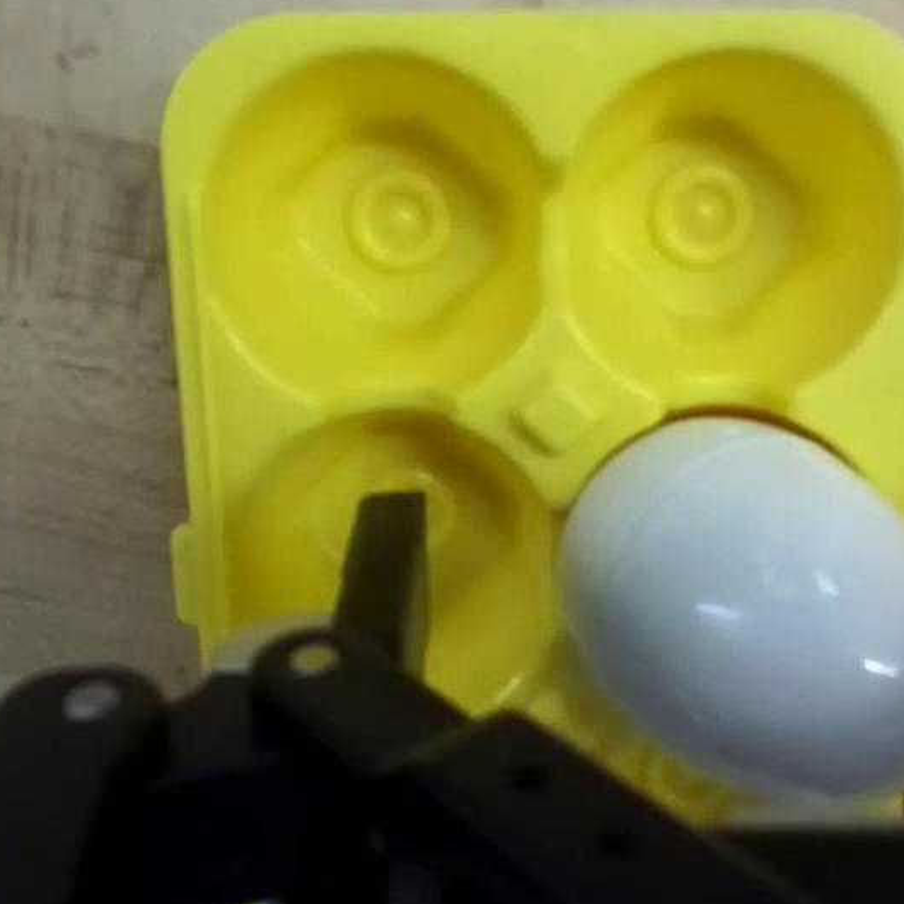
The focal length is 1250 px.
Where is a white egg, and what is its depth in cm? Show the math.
Position in the image: (764, 606)
Edges: (646, 739), (885, 500)
Size in pixels = √((885 - 646)² + (739 - 500)²) = 338 px
True size ≈ 4.3 cm
Distance from the camera = focal length × true size / size in pixels = 1250 × 4.3 / 338 = 15.9 cm
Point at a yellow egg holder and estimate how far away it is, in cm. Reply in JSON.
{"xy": [551, 413], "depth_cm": 16.7}
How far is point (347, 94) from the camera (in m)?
0.171
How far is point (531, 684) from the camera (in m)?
0.183
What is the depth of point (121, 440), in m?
0.203
